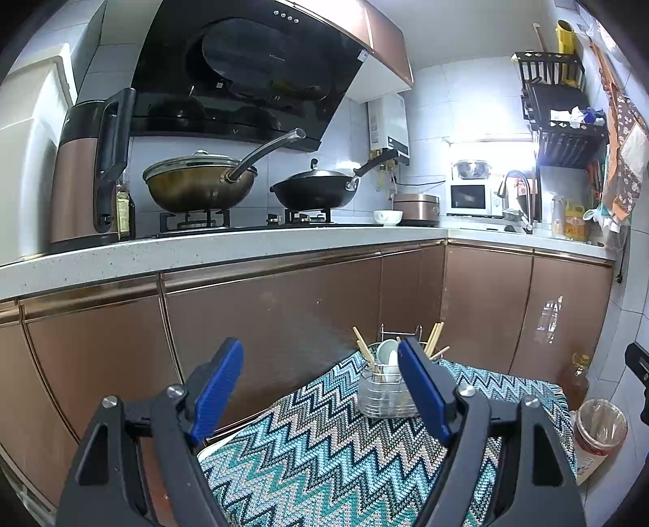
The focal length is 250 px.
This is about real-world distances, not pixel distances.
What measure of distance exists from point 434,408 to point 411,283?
83.6 cm

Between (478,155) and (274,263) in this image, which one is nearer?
(274,263)

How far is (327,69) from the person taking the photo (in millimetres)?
737

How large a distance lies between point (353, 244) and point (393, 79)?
3.682 ft

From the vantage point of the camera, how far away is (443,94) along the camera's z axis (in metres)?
1.344

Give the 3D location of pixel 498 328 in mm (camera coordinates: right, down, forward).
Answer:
(839, 264, 937)

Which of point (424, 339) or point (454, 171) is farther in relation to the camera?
point (454, 171)

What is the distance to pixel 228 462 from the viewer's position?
28.7cm

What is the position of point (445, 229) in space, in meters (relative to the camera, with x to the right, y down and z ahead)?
(0.580, -0.204, 1.046)

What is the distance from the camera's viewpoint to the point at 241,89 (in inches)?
24.36

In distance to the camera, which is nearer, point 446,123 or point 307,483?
point 307,483

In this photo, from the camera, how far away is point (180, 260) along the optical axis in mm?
322

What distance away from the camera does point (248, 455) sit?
308mm

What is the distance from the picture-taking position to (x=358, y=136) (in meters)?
1.404

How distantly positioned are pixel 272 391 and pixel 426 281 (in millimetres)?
752

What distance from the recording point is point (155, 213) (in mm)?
723

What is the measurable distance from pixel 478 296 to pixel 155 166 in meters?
1.310

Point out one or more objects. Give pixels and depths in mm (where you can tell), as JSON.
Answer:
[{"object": "white counter", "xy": [227, 243], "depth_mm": 372}, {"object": "lined bin", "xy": [598, 425]}, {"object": "oil bottle", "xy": [575, 377]}, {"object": "zigzag-patterned cloth", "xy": [324, 453], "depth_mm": 324}, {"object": "clear utensil holder", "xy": [385, 391]}]
